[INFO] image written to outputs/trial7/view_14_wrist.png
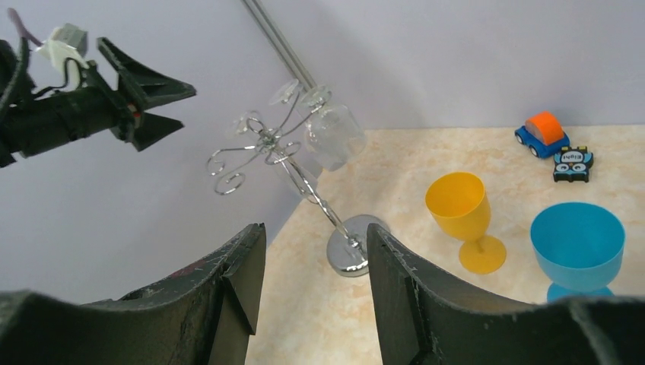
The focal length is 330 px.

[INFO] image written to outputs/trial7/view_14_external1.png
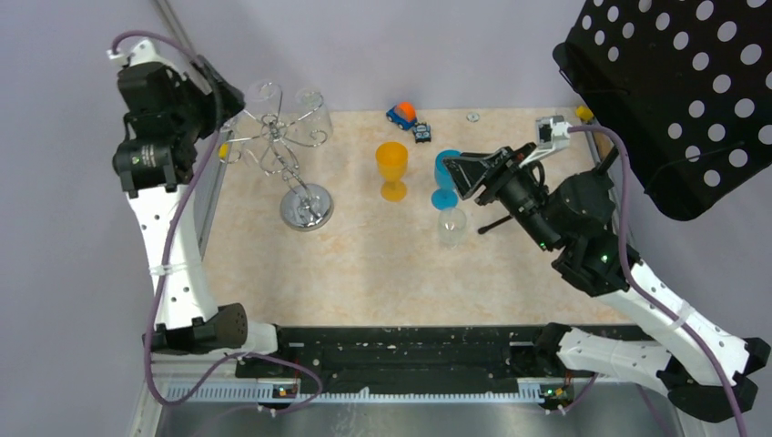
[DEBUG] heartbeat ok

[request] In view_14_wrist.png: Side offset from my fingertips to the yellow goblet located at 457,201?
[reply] right: 211mm
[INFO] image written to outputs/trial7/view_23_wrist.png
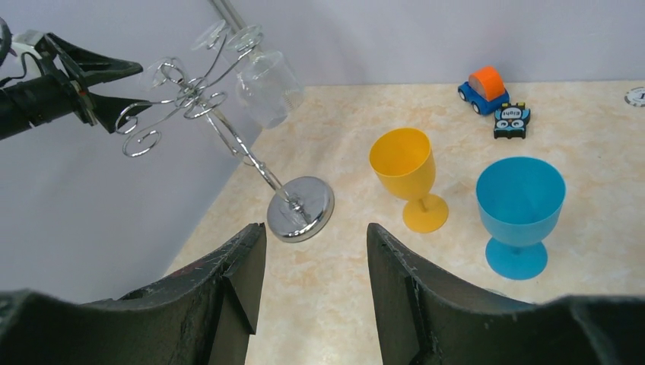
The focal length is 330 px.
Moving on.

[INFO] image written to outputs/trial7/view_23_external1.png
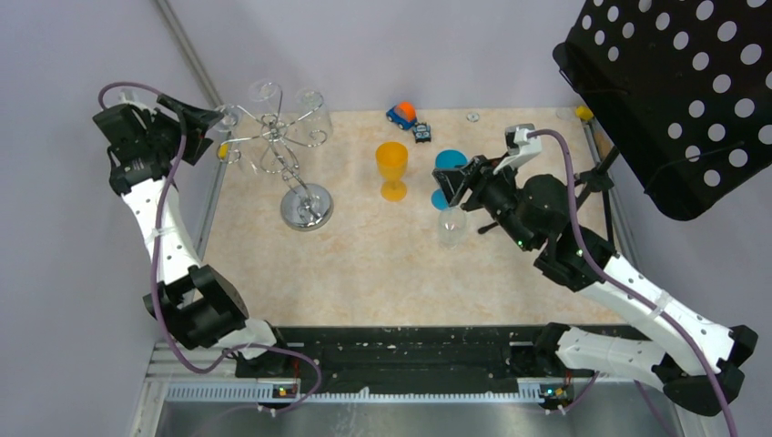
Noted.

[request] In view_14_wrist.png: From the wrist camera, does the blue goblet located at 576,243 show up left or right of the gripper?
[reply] right
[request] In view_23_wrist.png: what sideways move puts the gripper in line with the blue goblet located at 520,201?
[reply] right: 238mm
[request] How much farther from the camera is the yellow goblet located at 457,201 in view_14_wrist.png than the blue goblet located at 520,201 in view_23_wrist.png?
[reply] 116mm
